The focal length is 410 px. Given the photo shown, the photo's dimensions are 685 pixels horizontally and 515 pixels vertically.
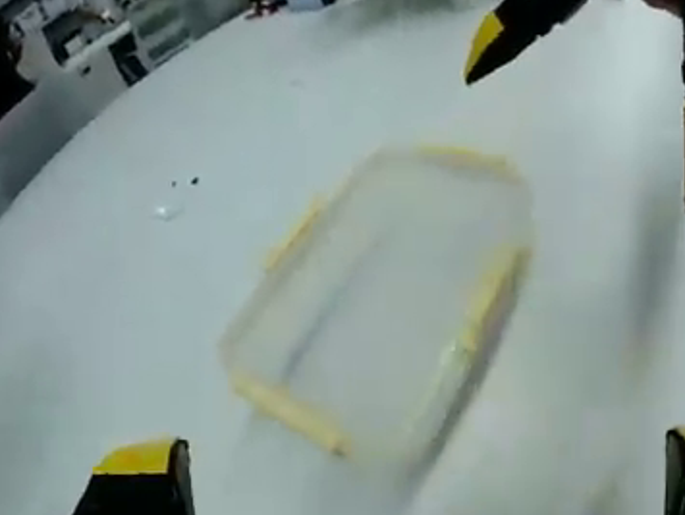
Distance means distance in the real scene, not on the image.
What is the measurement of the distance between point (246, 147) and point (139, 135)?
28.6 centimetres

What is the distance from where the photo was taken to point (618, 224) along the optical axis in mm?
249

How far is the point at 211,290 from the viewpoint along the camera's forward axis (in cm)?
32.4

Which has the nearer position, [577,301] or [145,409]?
[577,301]

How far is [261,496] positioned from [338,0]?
95.1 centimetres

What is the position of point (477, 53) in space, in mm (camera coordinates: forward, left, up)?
(224, -80, 129)

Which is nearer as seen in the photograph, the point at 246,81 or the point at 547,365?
the point at 547,365

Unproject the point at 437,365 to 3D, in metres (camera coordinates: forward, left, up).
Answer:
(0.230, -0.054, -0.064)

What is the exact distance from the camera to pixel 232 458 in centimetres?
23.0

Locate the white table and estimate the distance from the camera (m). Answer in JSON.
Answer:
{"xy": [110, 290], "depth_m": 0.368}

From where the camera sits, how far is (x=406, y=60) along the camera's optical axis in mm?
499

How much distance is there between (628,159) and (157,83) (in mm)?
882

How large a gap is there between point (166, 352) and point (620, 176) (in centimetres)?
39.5

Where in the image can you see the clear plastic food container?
(381, 299)

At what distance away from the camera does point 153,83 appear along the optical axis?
31.41 inches

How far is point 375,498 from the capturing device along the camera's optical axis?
0.629 feet

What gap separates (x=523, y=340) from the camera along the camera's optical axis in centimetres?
22.2

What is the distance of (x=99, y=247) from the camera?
426mm

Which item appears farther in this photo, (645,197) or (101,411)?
(101,411)
